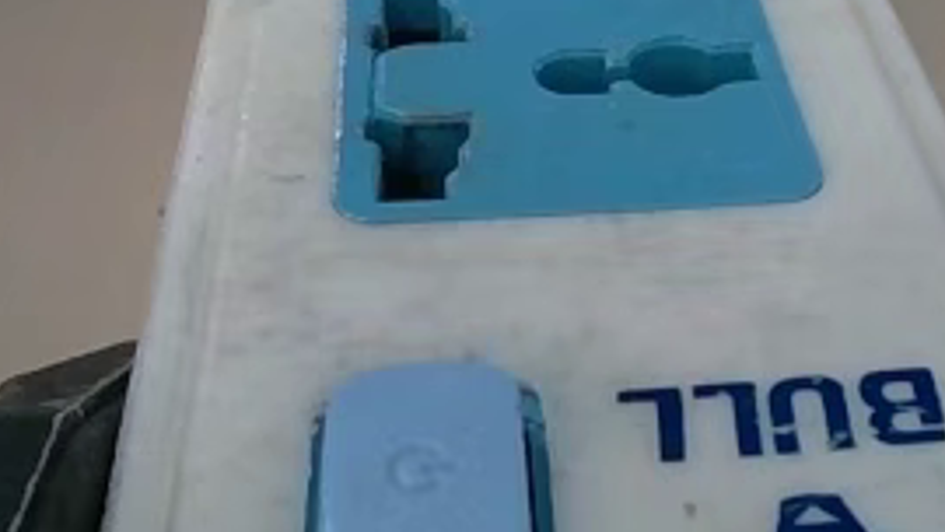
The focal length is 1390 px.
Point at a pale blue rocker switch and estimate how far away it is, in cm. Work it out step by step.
Pixel: (421, 516)
Edges: (311, 528), (535, 512)
Apparent span = √((535 − 311)² + (528 − 512)²) = 225 px
Physical span ≈ 1.1 cm
Distance from the camera = focal length × physical span ÷ apparent span = 1390 × 1.1 ÷ 225 = 6.8 cm
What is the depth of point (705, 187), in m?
0.089
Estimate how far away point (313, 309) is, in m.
0.080
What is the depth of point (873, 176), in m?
0.089
